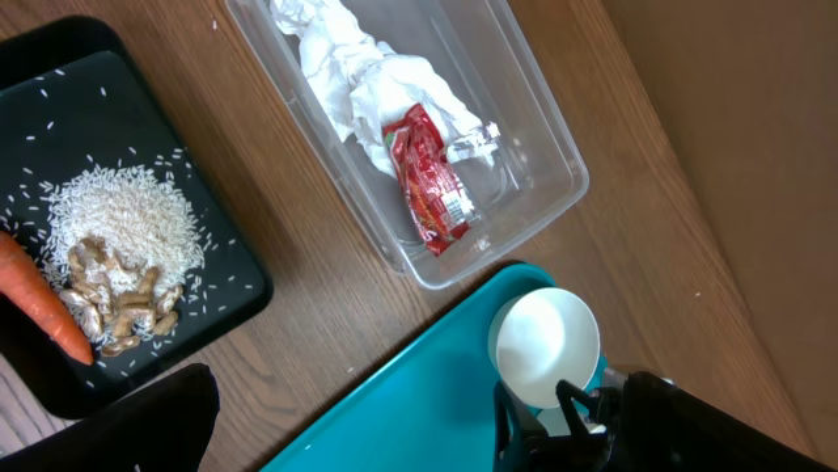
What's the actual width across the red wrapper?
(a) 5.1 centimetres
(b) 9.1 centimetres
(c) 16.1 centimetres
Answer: a
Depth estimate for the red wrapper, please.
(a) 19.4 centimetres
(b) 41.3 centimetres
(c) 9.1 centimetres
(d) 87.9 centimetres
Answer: b
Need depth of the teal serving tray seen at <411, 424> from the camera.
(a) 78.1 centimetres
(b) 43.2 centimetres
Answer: b
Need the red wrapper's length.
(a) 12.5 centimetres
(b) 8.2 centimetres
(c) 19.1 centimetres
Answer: a
